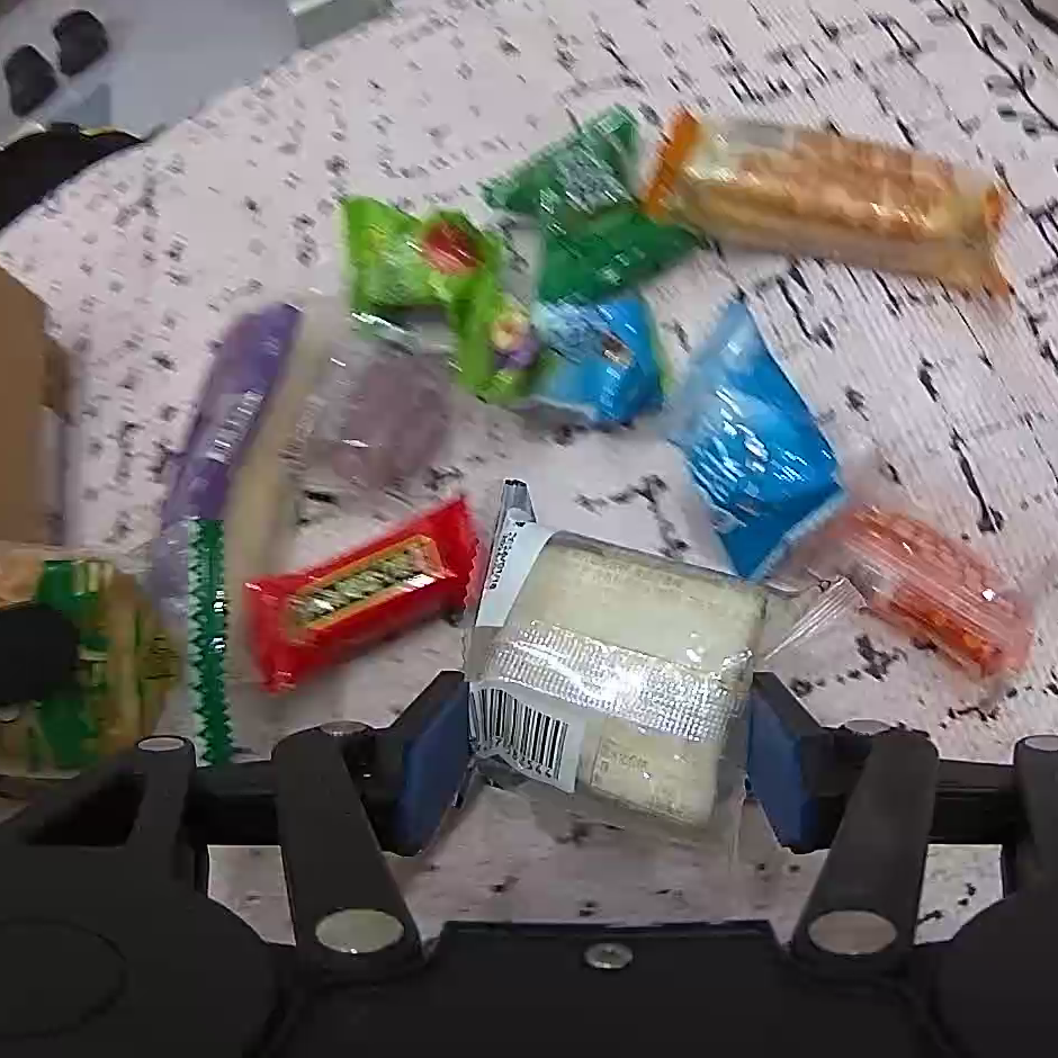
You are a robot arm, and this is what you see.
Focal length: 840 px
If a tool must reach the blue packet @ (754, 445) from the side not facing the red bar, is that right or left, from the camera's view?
right
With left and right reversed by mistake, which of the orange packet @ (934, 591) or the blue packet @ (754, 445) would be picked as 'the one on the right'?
the blue packet
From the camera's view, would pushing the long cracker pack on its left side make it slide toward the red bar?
no
